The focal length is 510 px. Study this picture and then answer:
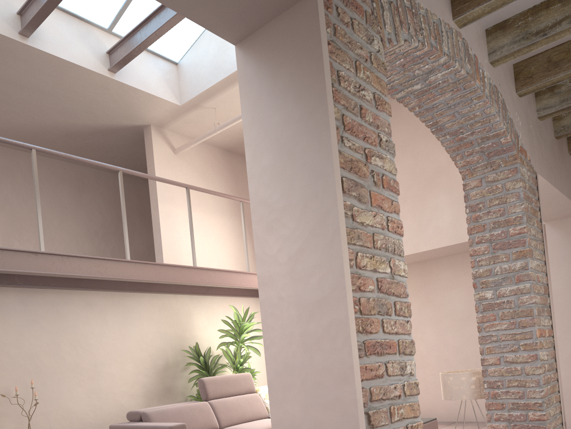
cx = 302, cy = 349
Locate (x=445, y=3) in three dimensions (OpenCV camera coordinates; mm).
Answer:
(718, -1733, 2535)

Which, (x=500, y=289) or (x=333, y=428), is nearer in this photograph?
(x=333, y=428)

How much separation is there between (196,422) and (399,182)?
392 cm

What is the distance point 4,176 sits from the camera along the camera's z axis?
6.75 meters

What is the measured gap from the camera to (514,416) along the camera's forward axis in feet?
11.3

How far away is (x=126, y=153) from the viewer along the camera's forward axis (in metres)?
7.34

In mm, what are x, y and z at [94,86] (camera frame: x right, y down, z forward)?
(-2294, -2900, 5573)

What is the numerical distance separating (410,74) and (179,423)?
3.20 m

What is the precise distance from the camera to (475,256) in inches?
141

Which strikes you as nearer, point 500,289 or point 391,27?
point 391,27

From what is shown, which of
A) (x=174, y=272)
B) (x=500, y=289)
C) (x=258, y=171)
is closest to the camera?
(x=258, y=171)

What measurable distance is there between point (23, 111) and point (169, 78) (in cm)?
175

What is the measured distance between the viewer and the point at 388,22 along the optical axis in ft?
6.66

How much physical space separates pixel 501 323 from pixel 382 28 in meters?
2.13

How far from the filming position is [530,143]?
3.61 metres

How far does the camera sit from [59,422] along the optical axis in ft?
17.2

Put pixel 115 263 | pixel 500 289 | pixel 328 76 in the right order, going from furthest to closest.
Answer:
pixel 115 263 → pixel 500 289 → pixel 328 76

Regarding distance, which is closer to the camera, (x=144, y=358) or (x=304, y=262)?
(x=304, y=262)

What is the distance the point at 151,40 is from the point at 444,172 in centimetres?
350

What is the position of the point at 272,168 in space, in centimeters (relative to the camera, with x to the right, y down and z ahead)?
(-11, -64, 179)

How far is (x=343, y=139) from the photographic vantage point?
1.70m

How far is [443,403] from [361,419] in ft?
18.5

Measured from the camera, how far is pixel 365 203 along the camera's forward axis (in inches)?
69.8
